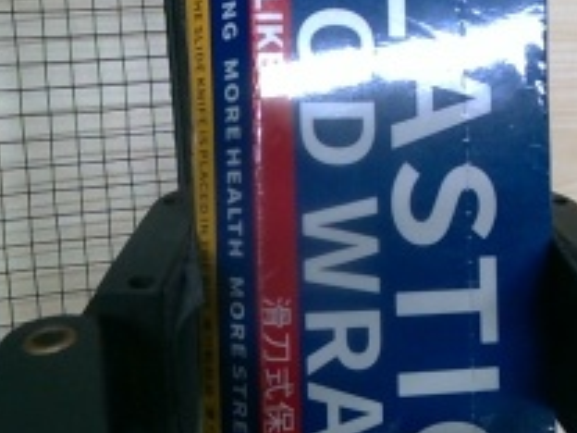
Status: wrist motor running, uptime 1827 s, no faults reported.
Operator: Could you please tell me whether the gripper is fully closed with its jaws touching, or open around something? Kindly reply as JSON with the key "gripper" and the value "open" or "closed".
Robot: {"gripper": "open"}
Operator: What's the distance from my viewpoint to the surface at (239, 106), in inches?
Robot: The camera is separated from the surface at (239, 106) by 3.0 inches.
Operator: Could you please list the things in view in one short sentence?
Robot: A blue plastic food wrap box, dark gripper parts and a surface with a dark grid are in view.
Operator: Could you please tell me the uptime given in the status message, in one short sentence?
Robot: The reported uptime is 1827 s.
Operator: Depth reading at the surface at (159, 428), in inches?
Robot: From where the picture was taken, the surface at (159, 428) is about 2.9 inches away.
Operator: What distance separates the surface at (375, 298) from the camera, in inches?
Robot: The picture puts the surface at (375, 298) at a depth of 3.1 inches.
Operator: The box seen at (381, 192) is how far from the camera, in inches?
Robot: The box seen at (381, 192) appears at a camera distance of 3.1 inches.
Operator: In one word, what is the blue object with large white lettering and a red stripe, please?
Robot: Box
